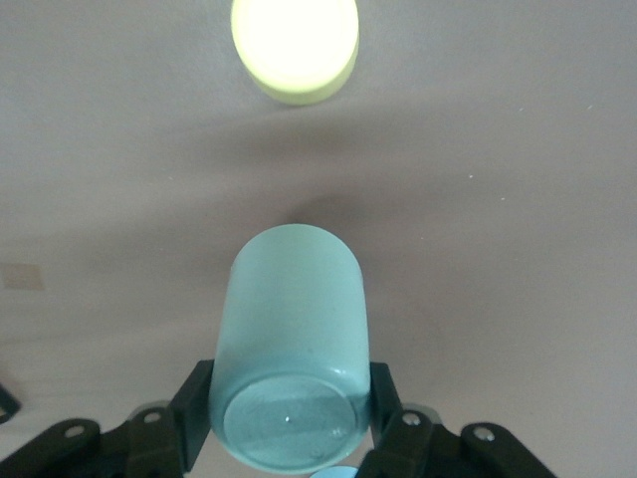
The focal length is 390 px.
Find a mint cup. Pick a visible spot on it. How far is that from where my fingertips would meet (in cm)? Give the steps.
Where the fingertips would meet: at (295, 380), depth ~ 16.4 cm
Mint cup: at (291, 383), depth ~ 12.6 cm
Ahead = object depth - fingertip depth = 12.6 - 16.4 = -3.8 cm
Right of the fingertips ~ 0.1 cm
Down from the fingertips ~ -1.3 cm
Total distance = sqrt(ahead**2 + right**2 + down**2) = sqrt((-3.8)**2 + 0.1**2 + (-1.3)**2) = 4.0 cm
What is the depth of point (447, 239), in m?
0.300
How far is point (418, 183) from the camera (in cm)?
28.2
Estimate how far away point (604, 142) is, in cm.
27.5
